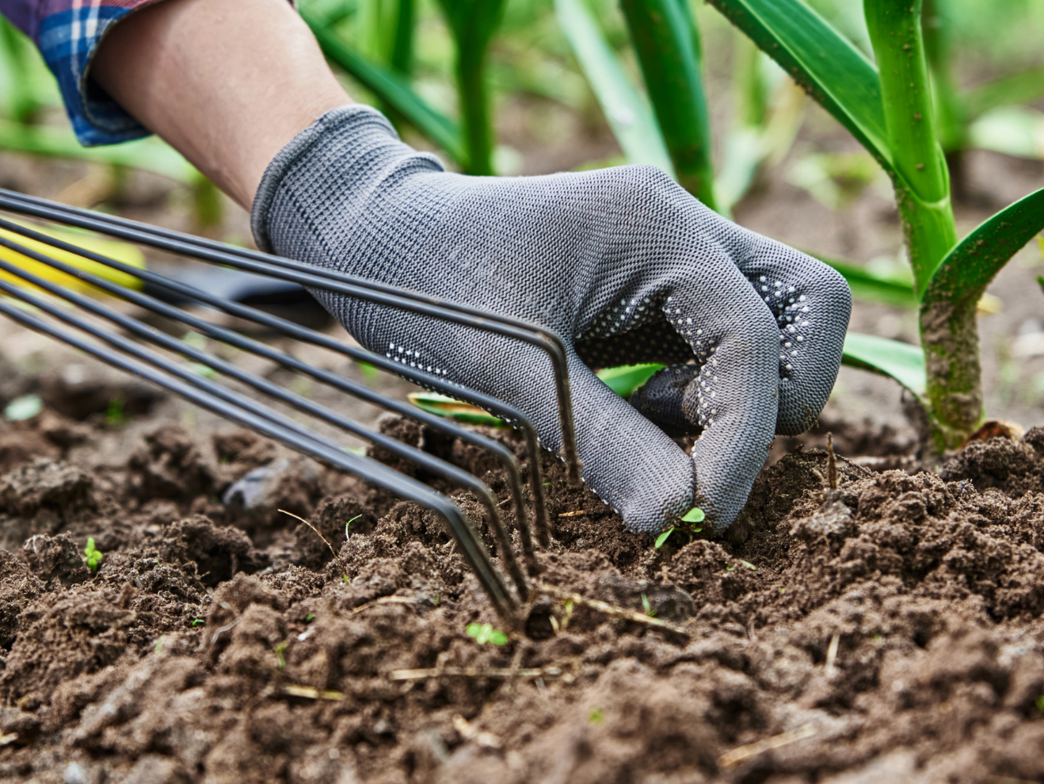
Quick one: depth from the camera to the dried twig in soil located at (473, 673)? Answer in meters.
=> 0.323 meters
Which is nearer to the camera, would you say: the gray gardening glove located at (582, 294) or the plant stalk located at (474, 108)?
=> the gray gardening glove
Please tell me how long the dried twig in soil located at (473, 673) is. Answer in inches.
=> 1.7 inches
